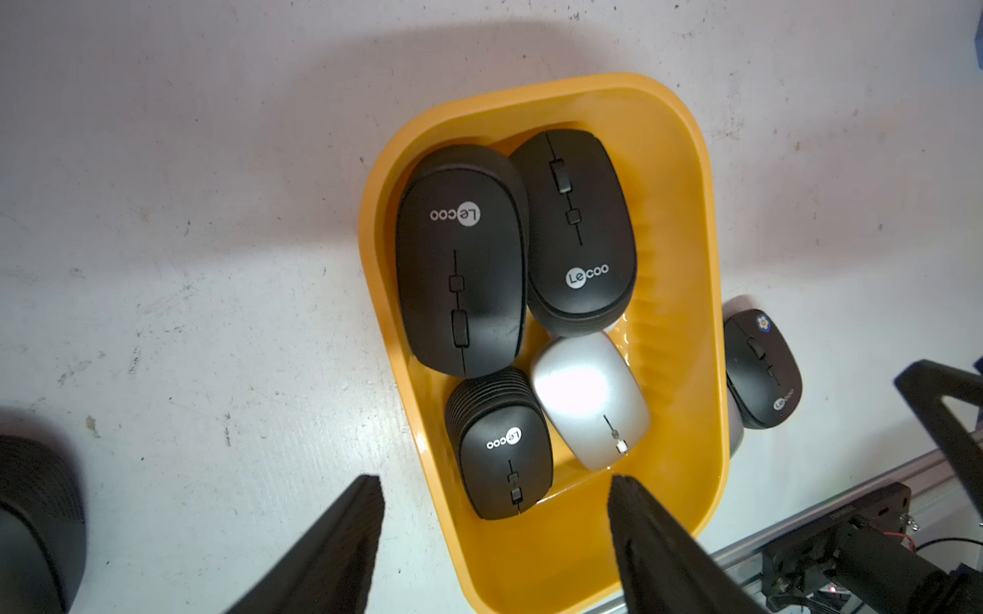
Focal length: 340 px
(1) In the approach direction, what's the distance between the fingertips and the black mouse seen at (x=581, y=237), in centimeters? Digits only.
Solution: 9.3
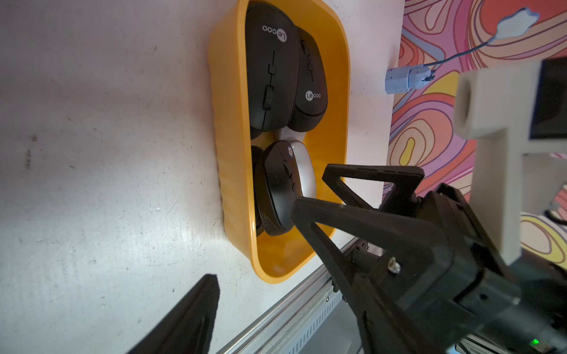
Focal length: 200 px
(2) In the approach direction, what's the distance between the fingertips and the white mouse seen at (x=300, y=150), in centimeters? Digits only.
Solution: 16.0
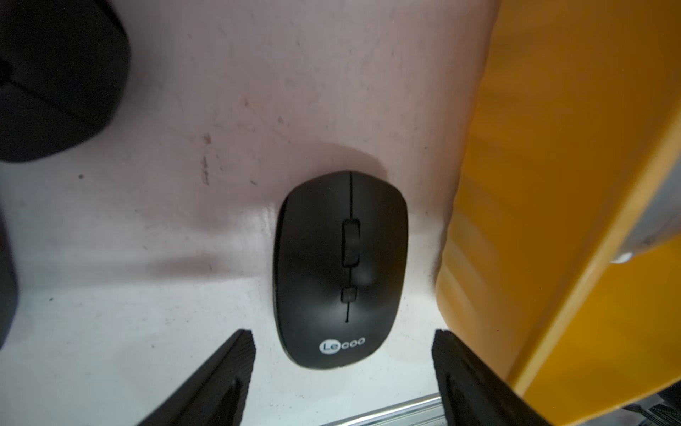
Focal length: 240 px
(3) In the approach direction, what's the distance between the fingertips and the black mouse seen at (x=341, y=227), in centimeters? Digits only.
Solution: 1.4
